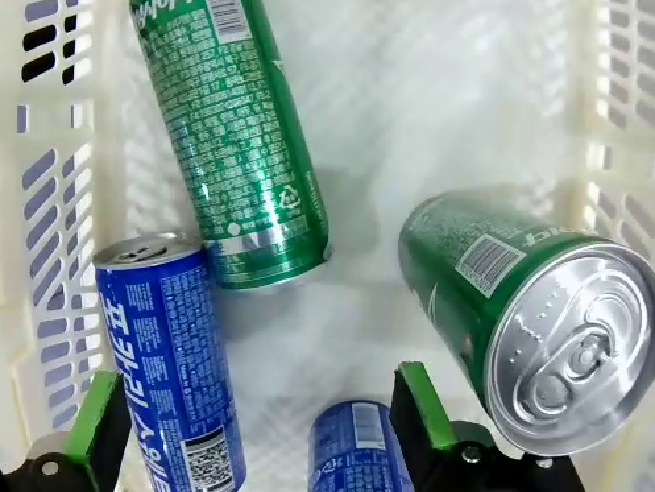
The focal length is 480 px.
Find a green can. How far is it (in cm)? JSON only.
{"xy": [210, 48], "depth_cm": 15.7}
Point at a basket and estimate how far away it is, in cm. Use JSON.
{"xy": [459, 54], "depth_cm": 19.3}
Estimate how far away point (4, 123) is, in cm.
14.0
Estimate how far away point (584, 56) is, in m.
0.181
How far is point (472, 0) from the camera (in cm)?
18.5
